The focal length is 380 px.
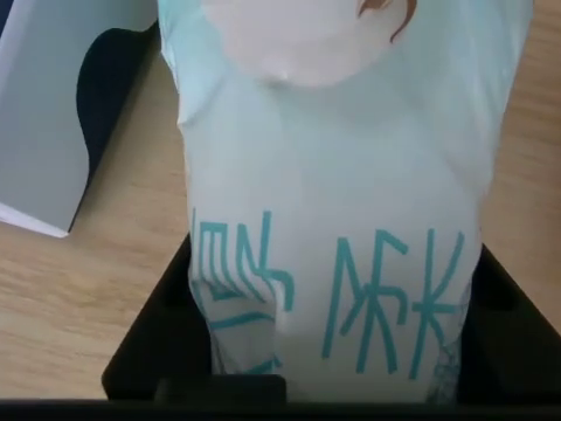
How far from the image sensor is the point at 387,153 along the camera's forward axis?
73 millimetres

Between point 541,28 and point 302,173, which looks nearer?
point 302,173

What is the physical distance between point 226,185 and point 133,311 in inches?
3.35

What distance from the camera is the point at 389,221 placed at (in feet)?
0.239

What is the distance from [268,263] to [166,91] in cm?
10.9

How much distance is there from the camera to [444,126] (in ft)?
0.240

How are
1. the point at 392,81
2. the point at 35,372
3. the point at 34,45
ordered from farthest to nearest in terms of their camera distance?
the point at 35,372 → the point at 34,45 → the point at 392,81

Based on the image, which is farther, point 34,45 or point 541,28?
point 541,28

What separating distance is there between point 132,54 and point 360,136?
11.0cm

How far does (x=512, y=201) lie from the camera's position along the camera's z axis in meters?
0.148

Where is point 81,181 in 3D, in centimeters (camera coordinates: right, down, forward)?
(-6.9, -1.0, 13.6)

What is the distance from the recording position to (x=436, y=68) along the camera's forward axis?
7.2 cm

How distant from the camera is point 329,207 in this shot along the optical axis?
7.4 cm

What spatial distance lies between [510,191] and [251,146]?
12.2cm

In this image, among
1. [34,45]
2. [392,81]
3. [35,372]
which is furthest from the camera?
[35,372]

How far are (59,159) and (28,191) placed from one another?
0.014 m

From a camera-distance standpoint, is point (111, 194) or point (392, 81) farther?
point (111, 194)

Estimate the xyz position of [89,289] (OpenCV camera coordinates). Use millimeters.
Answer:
(-68, 28, 140)

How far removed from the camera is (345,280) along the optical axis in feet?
0.235

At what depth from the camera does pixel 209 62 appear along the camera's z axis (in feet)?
0.256

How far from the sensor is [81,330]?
5.43 inches

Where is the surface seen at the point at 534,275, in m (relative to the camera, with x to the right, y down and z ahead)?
(0.099, 0.025, 0.143)

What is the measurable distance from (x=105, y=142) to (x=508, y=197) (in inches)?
6.21
